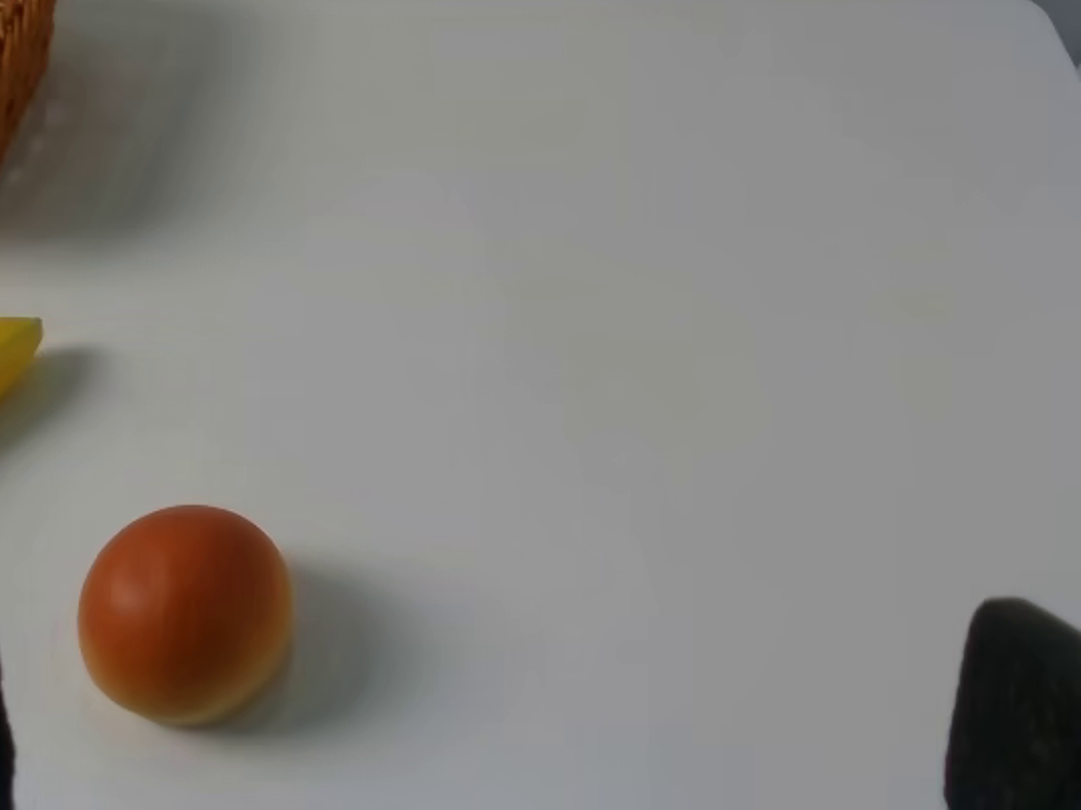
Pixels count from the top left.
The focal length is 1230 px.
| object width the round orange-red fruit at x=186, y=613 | 6.1 centimeters. |
